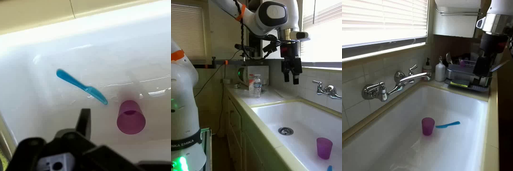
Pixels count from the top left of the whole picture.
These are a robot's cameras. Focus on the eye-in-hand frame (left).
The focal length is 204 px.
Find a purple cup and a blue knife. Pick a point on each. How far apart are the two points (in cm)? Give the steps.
Purple cup: at (131, 115), depth ≈ 55.0 cm
Blue knife: at (80, 86), depth ≈ 59.1 cm
Difference across the image ≈ 16.3 cm
Depth difference = 59.1 − 55.0 = 4.1 cm
Total distance = √(difference across the image² + depth difference²) = √(16.3² + 4.1²) = 16.8 cm
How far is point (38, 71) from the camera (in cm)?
57.3
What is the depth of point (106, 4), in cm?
32.2
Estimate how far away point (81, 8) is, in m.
0.326
